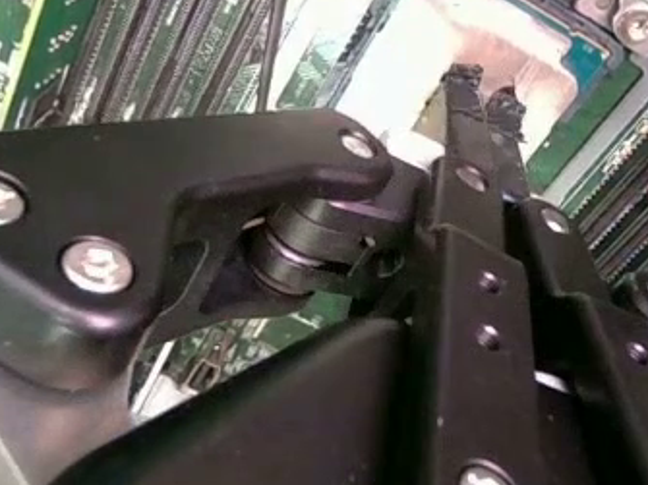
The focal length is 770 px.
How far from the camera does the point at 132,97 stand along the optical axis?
18.1 centimetres

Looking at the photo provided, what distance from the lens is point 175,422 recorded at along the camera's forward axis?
2.63 inches

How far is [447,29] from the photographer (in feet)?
0.50

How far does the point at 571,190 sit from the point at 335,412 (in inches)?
4.88

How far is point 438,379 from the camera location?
7.3 centimetres

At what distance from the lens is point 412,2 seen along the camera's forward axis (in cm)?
15.1

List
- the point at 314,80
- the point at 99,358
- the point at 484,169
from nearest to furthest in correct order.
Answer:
the point at 99,358 < the point at 484,169 < the point at 314,80

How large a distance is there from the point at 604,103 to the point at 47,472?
140 mm

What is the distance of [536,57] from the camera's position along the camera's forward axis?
0.15m

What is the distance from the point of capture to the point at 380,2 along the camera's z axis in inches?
6.13

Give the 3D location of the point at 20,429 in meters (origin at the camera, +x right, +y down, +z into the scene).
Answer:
(-0.025, 0.016, 0.068)

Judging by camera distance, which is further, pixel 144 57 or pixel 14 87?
pixel 144 57

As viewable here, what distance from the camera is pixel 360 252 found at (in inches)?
4.44

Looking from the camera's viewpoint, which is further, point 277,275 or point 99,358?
point 277,275

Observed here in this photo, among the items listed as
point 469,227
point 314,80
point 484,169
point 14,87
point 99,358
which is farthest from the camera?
point 314,80

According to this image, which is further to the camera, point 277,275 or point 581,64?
point 581,64

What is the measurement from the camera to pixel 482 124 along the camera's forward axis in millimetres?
145

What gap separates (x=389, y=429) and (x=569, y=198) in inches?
4.82

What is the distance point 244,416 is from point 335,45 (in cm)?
11.2

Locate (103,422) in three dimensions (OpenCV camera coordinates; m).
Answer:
(-0.020, 0.016, 0.073)

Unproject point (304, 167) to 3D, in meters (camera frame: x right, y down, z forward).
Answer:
(-0.002, -0.010, 0.102)

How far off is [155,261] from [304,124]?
0.04 meters
